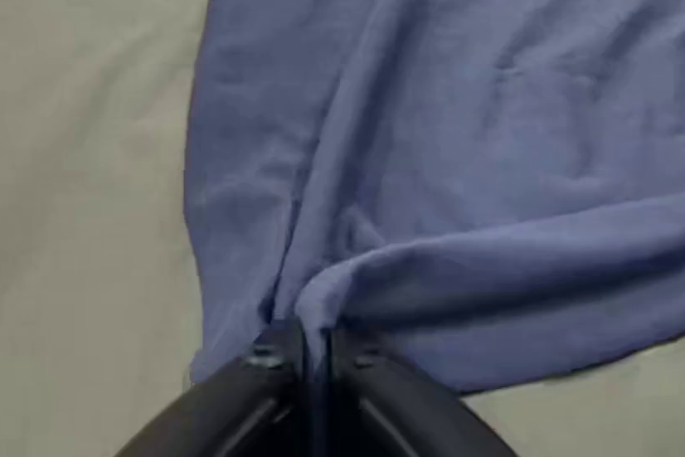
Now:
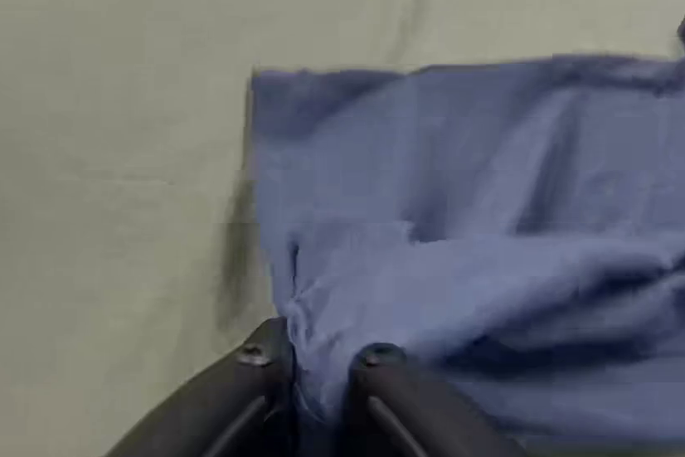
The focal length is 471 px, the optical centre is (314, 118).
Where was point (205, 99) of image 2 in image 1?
out of view
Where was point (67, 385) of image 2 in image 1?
[46, 115]
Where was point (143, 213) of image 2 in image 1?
[133, 5]
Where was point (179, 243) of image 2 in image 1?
[162, 16]
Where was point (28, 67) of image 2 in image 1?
out of view
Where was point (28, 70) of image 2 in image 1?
out of view
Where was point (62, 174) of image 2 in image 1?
out of view
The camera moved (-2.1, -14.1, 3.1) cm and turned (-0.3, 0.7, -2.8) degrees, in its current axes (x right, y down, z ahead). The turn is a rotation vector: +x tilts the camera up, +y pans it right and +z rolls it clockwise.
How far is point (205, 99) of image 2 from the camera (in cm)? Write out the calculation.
Same point in image 1: out of view, so can't triangulate
Depth by eye ≈ 34.2 cm
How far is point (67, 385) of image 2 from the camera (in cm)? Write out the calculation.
Same point in image 1: (46, 115)
Lens distortion: too large to triangulate
Depth by eye ≈ 18.8 cm
